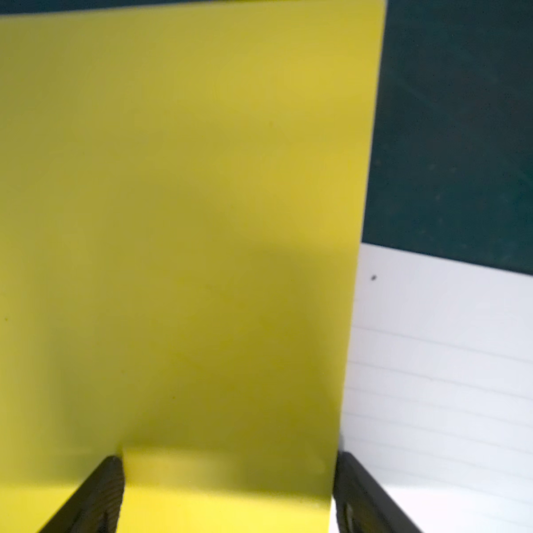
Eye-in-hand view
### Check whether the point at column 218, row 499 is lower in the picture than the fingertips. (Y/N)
Y

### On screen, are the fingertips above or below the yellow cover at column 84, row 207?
below

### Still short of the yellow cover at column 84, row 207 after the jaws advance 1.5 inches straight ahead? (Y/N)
N

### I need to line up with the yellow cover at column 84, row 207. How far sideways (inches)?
left 1.6 inches

